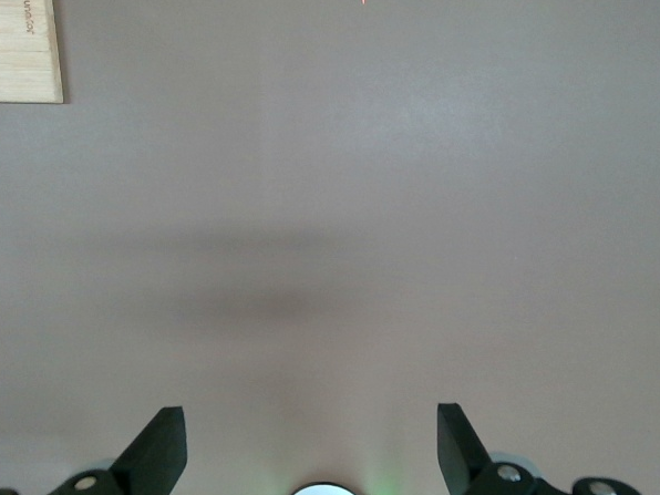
the surface at column 13, row 485/the surface at column 585, row 213 closer to camera: The surface at column 585, row 213
measured depth of the surface at column 286, row 226: 626 millimeters
the surface at column 264, row 411 vs the surface at column 98, row 478 farther: The surface at column 264, row 411
the surface at column 517, row 385 camera distance: 659 millimeters
estimated depth of the surface at column 581, row 410: 662 millimeters
distance the surface at column 98, row 478 to the surface at column 581, row 410: 748 millimeters
